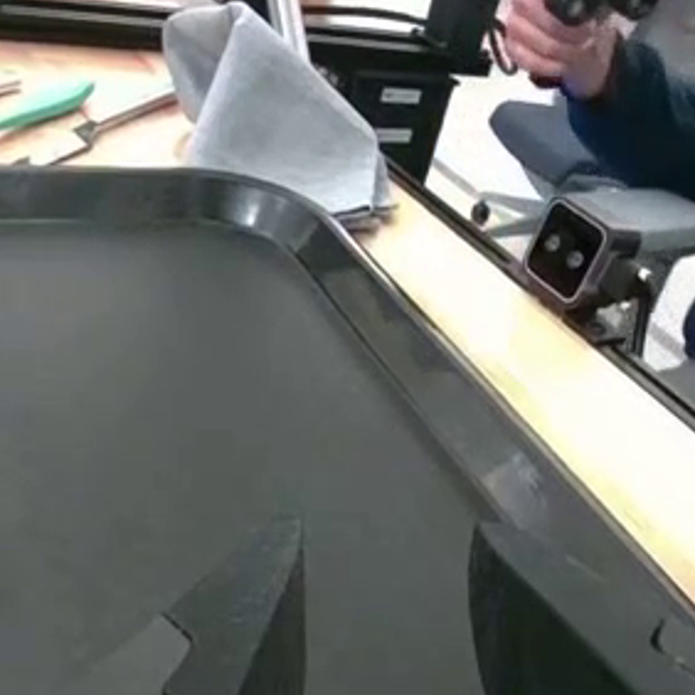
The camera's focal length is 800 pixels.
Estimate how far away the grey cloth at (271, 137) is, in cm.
51.2
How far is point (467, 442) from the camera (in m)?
0.313
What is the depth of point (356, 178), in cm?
47.8
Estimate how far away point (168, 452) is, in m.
0.289
